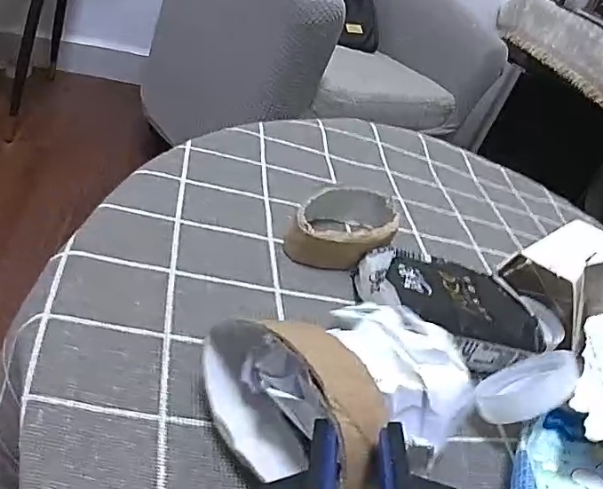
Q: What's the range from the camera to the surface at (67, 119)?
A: 51.2 inches.
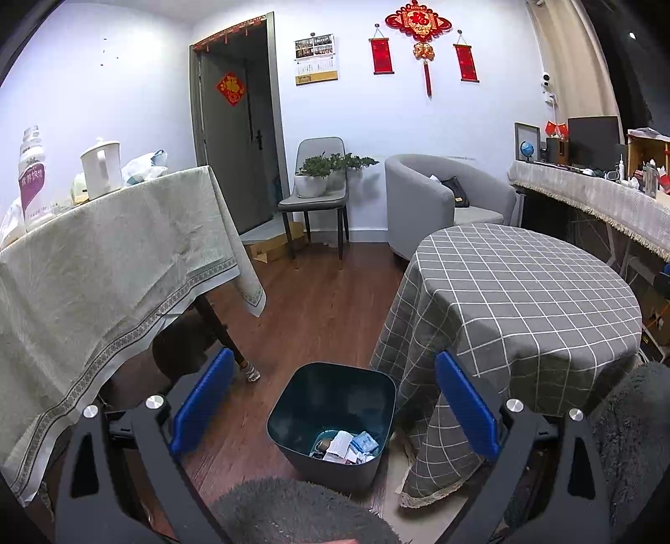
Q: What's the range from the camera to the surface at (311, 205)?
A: 57.1 inches.
